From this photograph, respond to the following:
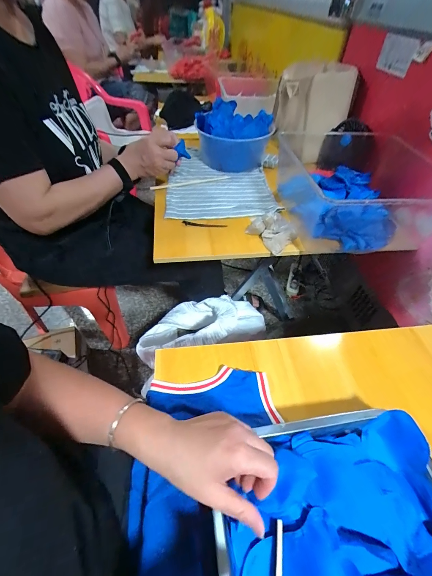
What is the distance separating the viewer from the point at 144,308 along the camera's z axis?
1157 millimetres

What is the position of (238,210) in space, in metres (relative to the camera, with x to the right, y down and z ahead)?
(0.059, -0.204, 0.686)

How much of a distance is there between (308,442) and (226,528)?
0.131 metres

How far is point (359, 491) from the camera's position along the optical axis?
28.6cm

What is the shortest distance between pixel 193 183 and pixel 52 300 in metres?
0.566

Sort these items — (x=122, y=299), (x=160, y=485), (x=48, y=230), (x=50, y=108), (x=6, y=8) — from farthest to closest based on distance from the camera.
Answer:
(x=122, y=299) > (x=6, y=8) > (x=50, y=108) > (x=48, y=230) > (x=160, y=485)

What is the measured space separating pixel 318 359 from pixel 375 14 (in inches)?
52.74

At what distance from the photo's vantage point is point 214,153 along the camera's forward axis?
34.01 inches

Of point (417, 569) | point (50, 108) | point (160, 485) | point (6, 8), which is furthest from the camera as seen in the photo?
point (6, 8)

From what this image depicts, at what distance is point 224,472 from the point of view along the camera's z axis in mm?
240

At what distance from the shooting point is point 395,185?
679mm

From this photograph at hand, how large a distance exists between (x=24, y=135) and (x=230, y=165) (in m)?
0.613

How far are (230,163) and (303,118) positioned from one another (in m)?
0.308

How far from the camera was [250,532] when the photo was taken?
0.274 m

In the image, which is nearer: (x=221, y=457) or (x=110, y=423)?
(x=221, y=457)

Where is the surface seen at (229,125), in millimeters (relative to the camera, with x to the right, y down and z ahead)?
(47, -558, 894)

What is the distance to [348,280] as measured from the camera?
4.182ft

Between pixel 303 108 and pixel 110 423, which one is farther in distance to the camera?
pixel 303 108

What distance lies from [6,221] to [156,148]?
0.400 m

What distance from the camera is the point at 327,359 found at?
44.2 centimetres

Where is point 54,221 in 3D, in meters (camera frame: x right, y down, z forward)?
(-0.362, -0.149, 0.581)

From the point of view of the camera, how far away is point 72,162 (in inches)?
27.00

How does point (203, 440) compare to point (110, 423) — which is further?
point (110, 423)
